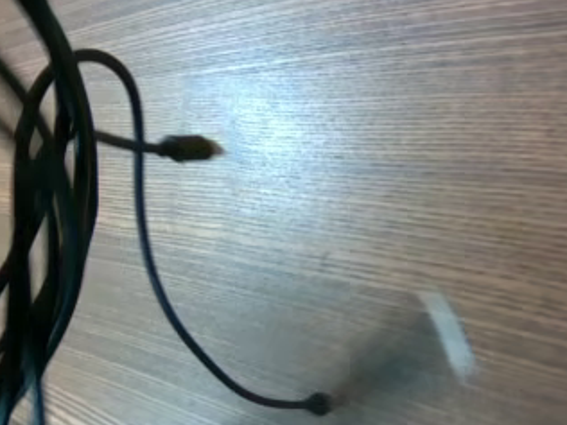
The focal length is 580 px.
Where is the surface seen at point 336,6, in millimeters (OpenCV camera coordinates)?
(24, -99, 297)

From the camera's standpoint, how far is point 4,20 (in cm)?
44.8

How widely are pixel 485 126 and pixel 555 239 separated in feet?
0.172

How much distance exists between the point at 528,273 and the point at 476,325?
0.094 feet

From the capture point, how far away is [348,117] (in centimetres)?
29.0

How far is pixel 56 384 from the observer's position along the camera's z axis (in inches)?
15.47

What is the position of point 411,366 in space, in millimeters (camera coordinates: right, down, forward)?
(55, 68, 267)

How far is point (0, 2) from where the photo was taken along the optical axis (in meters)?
0.453

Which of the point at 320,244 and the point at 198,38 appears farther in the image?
the point at 198,38

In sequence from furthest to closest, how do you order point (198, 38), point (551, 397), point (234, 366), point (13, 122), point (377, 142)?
1. point (13, 122)
2. point (198, 38)
3. point (234, 366)
4. point (377, 142)
5. point (551, 397)

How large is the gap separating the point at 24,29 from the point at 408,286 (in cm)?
35.1

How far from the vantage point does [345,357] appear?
0.282 meters

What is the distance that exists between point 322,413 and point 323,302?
0.054 m

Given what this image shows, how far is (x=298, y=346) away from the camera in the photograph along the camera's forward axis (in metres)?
0.296

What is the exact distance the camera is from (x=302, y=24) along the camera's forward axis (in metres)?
0.306

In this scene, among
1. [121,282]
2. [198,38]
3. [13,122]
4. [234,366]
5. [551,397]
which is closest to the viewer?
[551,397]

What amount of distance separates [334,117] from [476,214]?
0.080 m

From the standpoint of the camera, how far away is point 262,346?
30.6cm

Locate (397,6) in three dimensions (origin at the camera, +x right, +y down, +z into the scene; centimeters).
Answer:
(4.9, -9.2, 28.1)

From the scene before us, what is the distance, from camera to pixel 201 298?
12.93 inches

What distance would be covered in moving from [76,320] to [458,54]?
28.2 centimetres

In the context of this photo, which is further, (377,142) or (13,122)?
(13,122)

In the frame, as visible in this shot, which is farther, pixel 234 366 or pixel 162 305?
pixel 162 305
